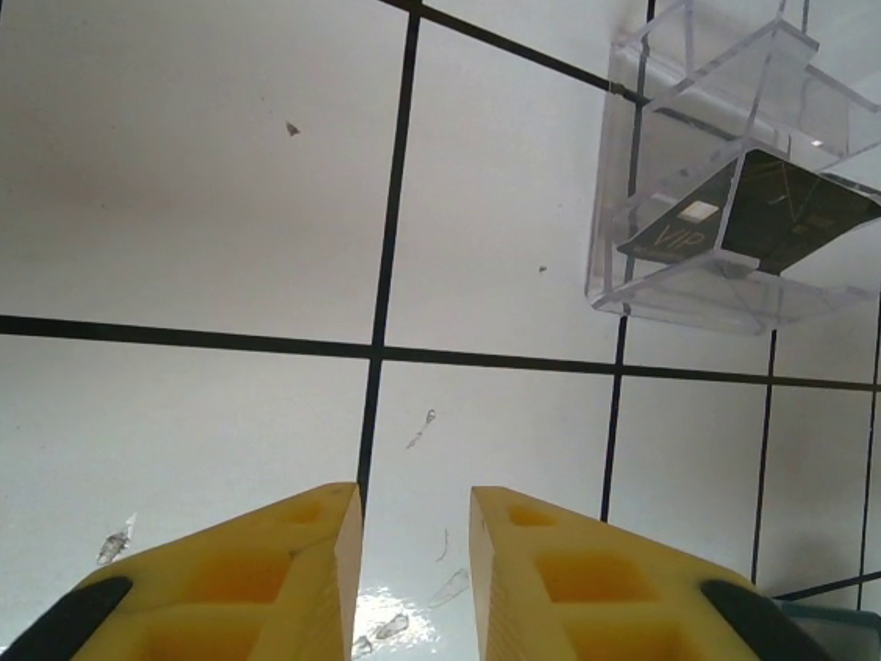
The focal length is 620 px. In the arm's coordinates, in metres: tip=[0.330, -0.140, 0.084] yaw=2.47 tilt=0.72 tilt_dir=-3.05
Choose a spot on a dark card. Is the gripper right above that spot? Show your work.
Dark card: pixel (791, 208)
Going straight down, the gripper lands at: (257, 427)
Error right in the picture ≈ 0.167 m
Error up in the picture ≈ 0.063 m
Picture right, in the arm's axes = (cos(yaw), sin(yaw)) = (cos(2.47), sin(2.47)) = (-0.783, 0.622)
Picture up, in the arm's axes = (-sin(yaw), cos(yaw)) = (-0.622, -0.783)
Move = error right × picture right + error up × picture up = 0.167 × (-0.783, 0.622) + 0.063 × (-0.622, -0.783) = (-0.170, 0.055) m
Target = tip + move = (0.330, -0.140) + (-0.170, 0.055) = (0.160, -0.085) m
Distance to move = √((-0.170)² + 0.055²) = 0.179 m
Lined up (within 0.02 m)? 0.179 ≥ 0.02, so no
